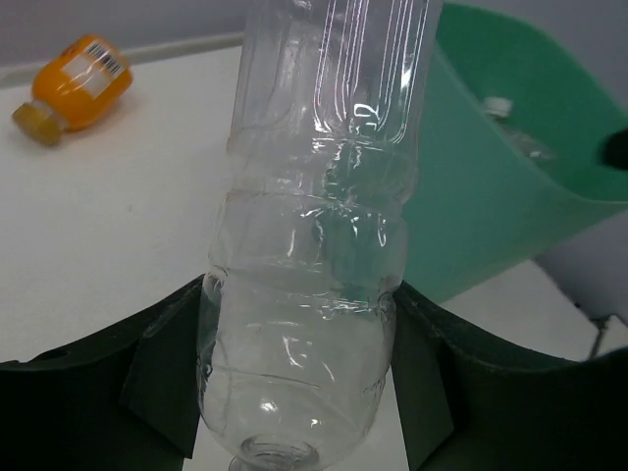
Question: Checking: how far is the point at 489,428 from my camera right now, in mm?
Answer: 62 mm from the camera.

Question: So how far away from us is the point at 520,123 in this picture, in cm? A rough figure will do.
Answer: Looks like 42 cm.

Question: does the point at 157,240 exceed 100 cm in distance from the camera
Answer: Nope.

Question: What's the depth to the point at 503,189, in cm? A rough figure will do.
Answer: I'd estimate 25 cm.

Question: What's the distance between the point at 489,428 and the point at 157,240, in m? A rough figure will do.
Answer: Around 0.38 m, point to point.

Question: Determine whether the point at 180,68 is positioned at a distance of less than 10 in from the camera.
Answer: Nope.

